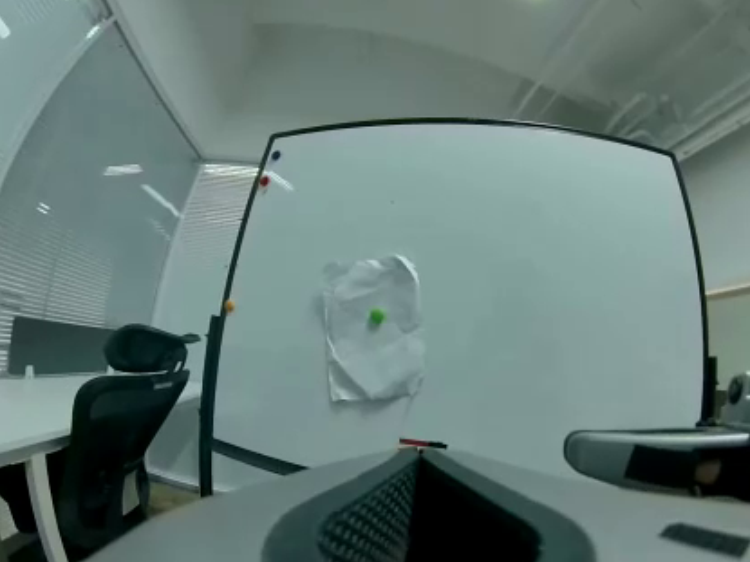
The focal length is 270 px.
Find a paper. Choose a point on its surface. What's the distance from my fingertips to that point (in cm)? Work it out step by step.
Where the fingertips would meet: at (434, 442), depth: about 11.0 cm
Paper: at (373, 356), depth: about 54.4 cm
Forward = object depth - fingertip depth = 54.4 - 11.0 = 43.4 cm
Right of the fingertips: about -9.4 cm
Down from the fingertips: about 2.7 cm
Distance = sqrt(forward^2 + right^2 + down^2) = sqrt(43.4^2 + (-9.4)^2 + 2.7^2) = 44.5 cm
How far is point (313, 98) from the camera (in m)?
1.761
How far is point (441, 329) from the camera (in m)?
0.538
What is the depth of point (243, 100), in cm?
169.5
